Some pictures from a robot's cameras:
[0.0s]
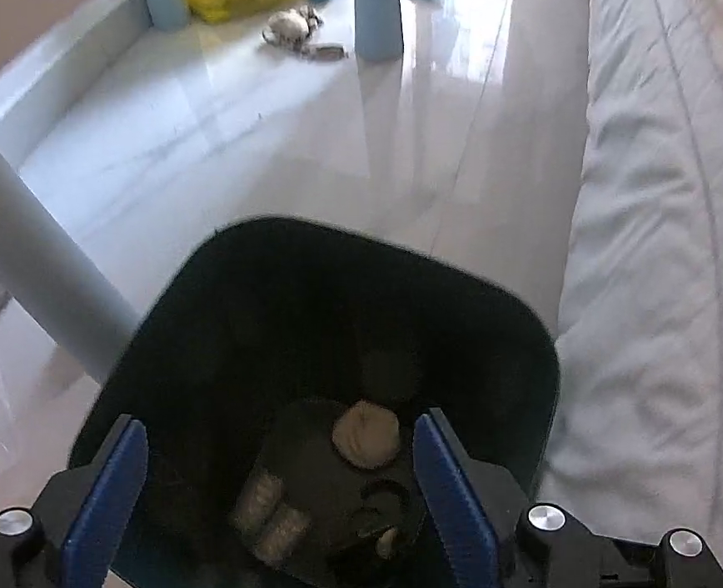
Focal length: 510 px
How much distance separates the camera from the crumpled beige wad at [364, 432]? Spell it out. four hundred seventy-eight millimetres
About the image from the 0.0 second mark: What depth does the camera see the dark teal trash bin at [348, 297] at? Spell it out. three hundred forty millimetres
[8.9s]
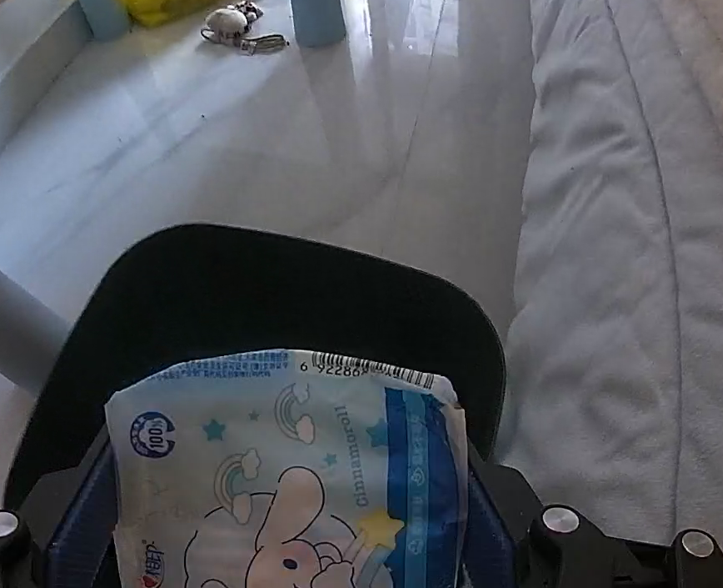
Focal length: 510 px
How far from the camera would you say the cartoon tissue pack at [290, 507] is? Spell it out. ninety-two millimetres
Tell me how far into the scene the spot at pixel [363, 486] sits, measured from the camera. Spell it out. ninety-two millimetres
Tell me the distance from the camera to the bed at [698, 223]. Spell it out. one hundred twenty-five millimetres
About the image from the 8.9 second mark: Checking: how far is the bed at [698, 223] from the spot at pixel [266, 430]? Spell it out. one hundred twenty-nine millimetres
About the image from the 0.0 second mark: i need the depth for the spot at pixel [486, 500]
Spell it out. eighty-five millimetres
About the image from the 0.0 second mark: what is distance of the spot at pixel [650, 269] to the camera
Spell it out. two hundred four millimetres
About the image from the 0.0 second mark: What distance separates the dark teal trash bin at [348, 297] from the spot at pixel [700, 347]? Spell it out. two hundred twenty-nine millimetres
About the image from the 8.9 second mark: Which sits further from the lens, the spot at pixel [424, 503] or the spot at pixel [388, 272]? the spot at pixel [388, 272]
